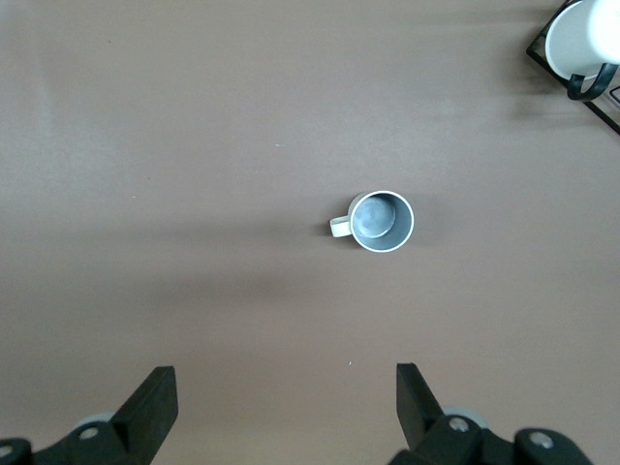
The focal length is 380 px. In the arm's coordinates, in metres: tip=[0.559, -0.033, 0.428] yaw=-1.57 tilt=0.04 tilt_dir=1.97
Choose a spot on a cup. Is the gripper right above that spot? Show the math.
Cup: pixel (380, 218)
Where the gripper would land: (314, 234)
Offset right in the picture ≈ 0.104 m
Offset up in the picture ≈ 0.026 m
Picture right, in the arm's axes = (cos(yaw), sin(yaw)) = (cos(-1.57), sin(-1.57)) = (0.001, -1.000)
Picture up, in the arm's axes = (-sin(yaw), cos(yaw)) = (1.000, 0.001)
Move = offset right × picture right + offset up × picture up = 0.104 × (0.001, -1.000) + 0.026 × (1.000, 0.001) = (0.026, -0.104) m
Target = tip + move = (0.559, -0.033) + (0.026, -0.104) = (0.585, -0.137) m
Distance to move = √(0.026² + (-0.104)²) = 0.107 m
Lined up (within 0.02 m)? 0.107 ≥ 0.02, so no
